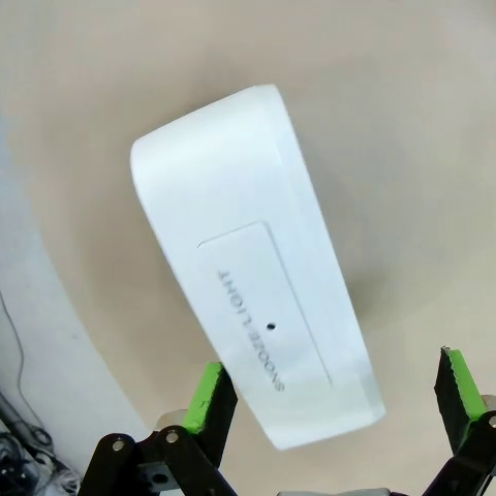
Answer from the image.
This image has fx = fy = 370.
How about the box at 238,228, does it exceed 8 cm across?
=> No.
